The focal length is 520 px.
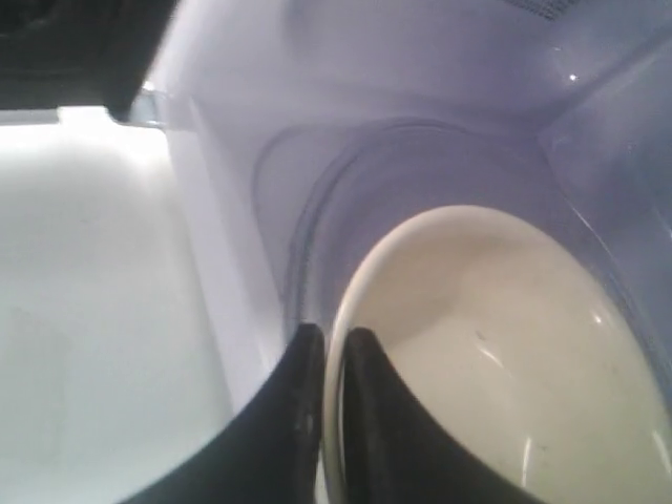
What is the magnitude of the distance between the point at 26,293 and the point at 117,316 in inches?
1.24

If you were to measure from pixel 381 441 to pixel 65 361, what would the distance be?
0.151 meters

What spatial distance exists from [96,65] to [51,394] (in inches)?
4.50

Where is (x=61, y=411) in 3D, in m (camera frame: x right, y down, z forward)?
(-0.093, 0.062, 0.177)

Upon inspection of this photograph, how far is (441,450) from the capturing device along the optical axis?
72 mm

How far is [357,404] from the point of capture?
85mm

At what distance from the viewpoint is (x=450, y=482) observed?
64 mm

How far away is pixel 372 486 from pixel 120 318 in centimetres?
16.3

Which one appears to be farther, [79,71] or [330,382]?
[79,71]

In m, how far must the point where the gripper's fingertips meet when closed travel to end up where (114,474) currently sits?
0.108

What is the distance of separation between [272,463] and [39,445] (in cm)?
14.2

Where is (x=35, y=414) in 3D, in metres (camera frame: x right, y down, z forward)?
(-0.099, 0.061, 0.173)

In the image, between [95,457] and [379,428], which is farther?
[95,457]

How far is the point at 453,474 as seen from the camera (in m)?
0.066

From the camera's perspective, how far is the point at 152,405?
0.194 meters

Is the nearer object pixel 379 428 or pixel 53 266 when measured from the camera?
pixel 379 428

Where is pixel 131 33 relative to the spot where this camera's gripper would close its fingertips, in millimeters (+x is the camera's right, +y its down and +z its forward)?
(-65, -96, 50)

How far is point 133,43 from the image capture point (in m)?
0.173

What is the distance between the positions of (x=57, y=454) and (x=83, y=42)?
13.6 centimetres

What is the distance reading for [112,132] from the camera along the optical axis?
9.19 inches

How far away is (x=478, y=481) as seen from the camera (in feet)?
0.211

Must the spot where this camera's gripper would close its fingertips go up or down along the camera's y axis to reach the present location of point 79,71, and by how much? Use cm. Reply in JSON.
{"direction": "up", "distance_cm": 8.8}

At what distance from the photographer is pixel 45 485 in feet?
0.545

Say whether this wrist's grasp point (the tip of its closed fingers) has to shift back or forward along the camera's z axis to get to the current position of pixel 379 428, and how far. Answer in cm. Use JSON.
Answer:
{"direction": "back", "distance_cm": 4.3}

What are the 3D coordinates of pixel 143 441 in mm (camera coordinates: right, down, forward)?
(-68, 76, 187)
